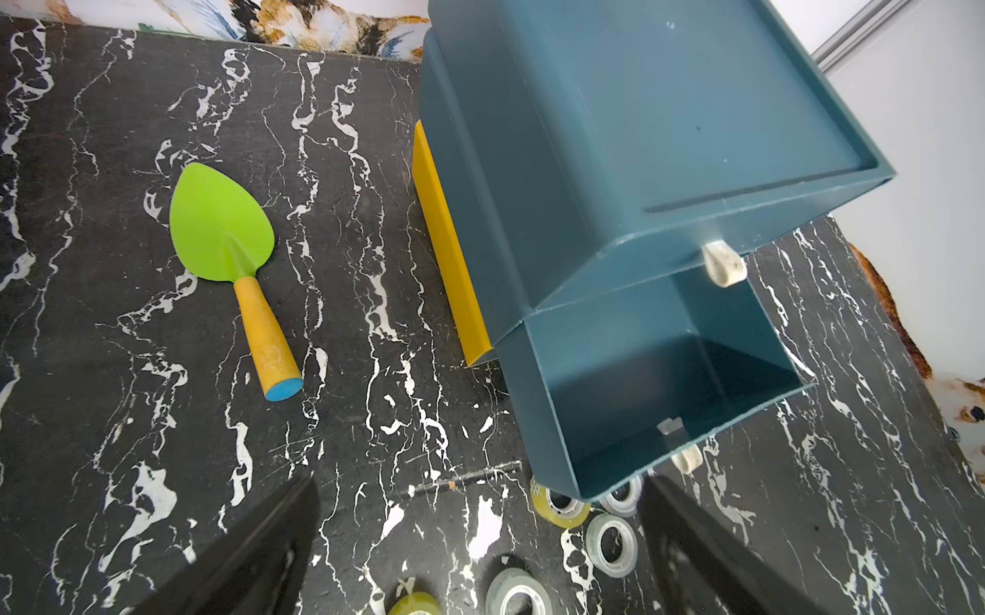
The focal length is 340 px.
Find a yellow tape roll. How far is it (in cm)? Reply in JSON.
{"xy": [566, 517], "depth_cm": 27.8}
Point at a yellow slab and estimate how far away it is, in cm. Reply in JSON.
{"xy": [459, 291], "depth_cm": 27.4}
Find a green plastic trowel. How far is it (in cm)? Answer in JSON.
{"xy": [220, 225], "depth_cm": 29.5}
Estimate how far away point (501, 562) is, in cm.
27.1
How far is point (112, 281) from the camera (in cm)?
26.8
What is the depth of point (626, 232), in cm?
11.6
